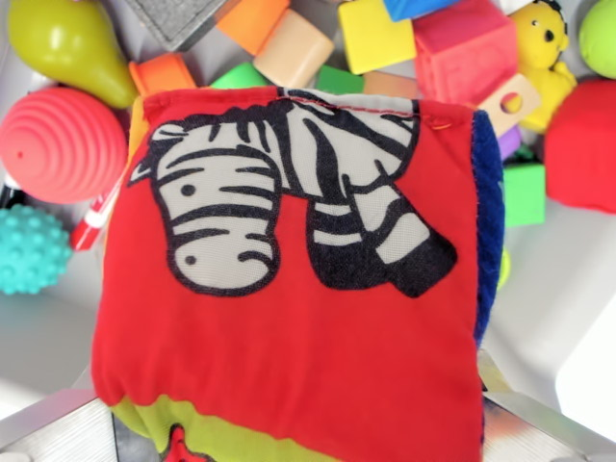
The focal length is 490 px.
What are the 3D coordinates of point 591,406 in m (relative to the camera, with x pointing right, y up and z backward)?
(0.267, -0.168, -0.473)

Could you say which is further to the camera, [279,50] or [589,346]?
[589,346]

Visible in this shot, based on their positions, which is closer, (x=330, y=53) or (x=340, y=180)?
(x=340, y=180)

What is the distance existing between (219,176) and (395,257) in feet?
0.143

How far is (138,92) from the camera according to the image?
1.184 feet

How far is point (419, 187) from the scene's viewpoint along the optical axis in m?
0.112

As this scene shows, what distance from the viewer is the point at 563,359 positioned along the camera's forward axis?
388 mm

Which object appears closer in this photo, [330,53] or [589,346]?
[330,53]

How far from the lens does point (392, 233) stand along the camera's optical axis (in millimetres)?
108

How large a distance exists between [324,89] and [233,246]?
0.875 ft

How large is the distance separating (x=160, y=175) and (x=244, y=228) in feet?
0.078

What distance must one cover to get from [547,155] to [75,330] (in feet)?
1.285

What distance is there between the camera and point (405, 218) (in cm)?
11.0

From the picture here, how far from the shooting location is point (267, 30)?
347 mm

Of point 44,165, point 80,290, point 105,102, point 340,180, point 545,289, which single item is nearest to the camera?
point 340,180

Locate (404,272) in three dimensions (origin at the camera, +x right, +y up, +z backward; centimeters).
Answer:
(1.9, -0.9, -10.5)

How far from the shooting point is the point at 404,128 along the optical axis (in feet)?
0.390

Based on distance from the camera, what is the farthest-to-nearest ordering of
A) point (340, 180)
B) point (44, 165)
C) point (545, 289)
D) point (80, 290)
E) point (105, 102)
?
point (80, 290) → point (545, 289) → point (105, 102) → point (44, 165) → point (340, 180)

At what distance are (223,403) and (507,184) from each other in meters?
0.334

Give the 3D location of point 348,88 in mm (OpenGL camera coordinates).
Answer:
(25, 104, -350)

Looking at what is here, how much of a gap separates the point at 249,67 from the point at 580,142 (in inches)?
9.27

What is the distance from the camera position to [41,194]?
1.115 ft

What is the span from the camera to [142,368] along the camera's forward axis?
3.77 inches
